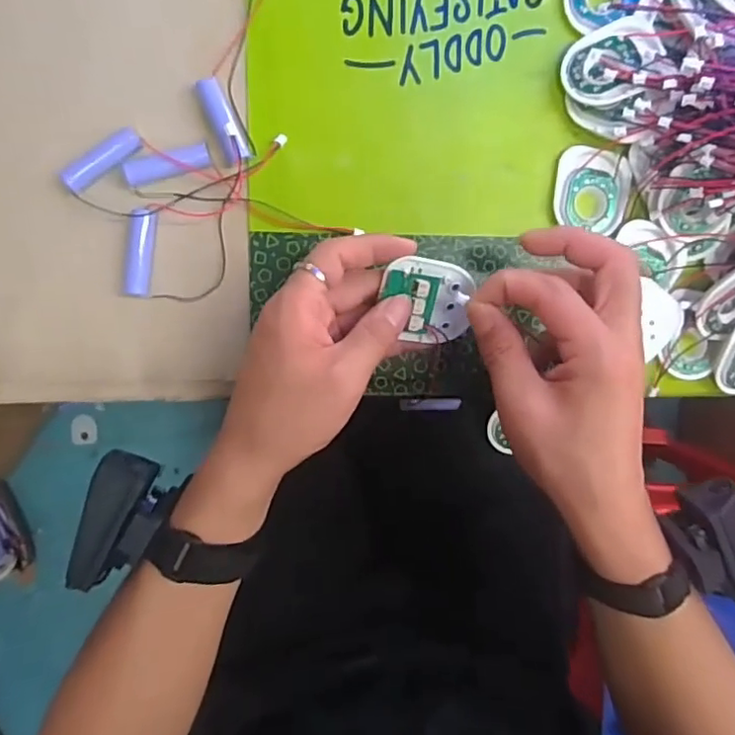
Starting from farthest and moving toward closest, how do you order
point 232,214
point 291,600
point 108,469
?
point 291,600 → point 232,214 → point 108,469

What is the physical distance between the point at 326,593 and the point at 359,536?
49 millimetres

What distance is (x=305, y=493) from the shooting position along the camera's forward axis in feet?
1.548

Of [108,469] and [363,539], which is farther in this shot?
[363,539]

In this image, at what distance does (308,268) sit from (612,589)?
0.243 metres

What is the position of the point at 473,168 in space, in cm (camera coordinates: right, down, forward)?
(6.8, -12.7, 37.5)

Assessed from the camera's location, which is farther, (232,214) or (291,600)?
(291,600)

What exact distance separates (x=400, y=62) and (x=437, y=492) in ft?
1.028

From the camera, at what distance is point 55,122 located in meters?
0.344

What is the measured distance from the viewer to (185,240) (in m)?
0.354

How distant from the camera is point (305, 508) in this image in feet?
1.544

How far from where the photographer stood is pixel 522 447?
299mm

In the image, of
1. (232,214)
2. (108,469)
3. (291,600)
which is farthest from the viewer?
(291,600)

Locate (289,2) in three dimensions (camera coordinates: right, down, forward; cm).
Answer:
(-4.6, -21.8, 35.1)

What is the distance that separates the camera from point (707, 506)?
1.038 ft

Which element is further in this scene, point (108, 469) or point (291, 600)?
point (291, 600)

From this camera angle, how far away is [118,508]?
30.8 cm

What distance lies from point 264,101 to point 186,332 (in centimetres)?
14.8

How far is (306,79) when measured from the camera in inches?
14.09

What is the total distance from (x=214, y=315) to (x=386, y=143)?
5.94 inches

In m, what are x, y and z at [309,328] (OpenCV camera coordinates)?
(-0.030, -0.020, 0.302)

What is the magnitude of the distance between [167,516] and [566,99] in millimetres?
345

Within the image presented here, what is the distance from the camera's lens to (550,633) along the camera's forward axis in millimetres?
431
